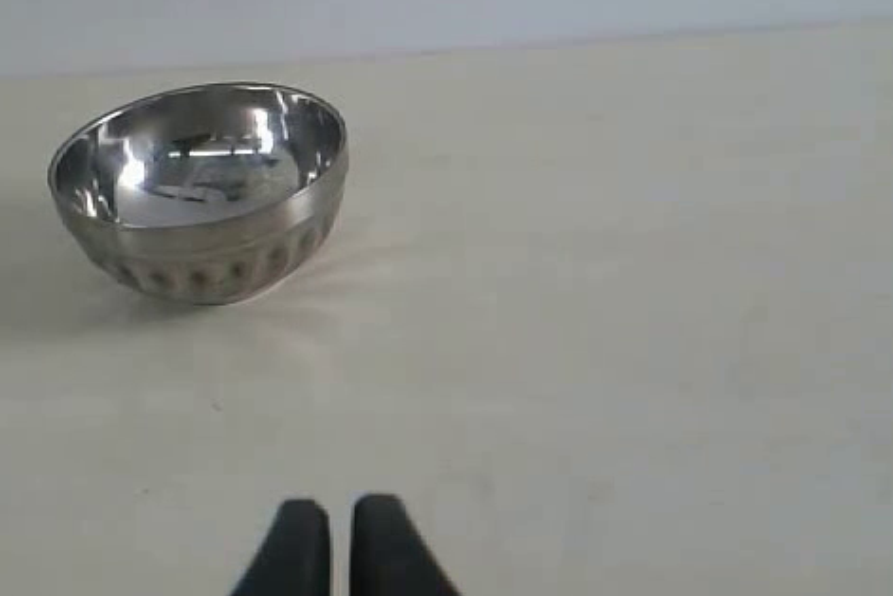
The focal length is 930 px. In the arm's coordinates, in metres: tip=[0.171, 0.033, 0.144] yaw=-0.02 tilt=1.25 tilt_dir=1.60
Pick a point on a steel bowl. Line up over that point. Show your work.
Steel bowl: at (196, 192)
Going straight down, the gripper lands: below the image
Gap right in the image ≈ -0.089 m
Gap up in the image ≈ 0.337 m
Image right, in the arm's axes = (cos(yaw), sin(yaw)) = (cos(-0.02), sin(-0.02)) = (1.000, -0.020)
Image up, in the arm's axes = (-sin(yaw), cos(yaw)) = (0.020, 1.000)
Move = gap right * image right + gap up * image up = -0.089 * (1.000, -0.020) + 0.337 * (0.020, 1.000) = (-0.082, 0.339) m
Goal = tip + move = (0.171, 0.033) + (-0.082, 0.339) = (0.089, 0.372) m
Length of the move = sqrt((-0.082)^2 + 0.339^2) = 0.349 m
Already lined up (within 0.02 m)? 0.349 >= 0.02, so no
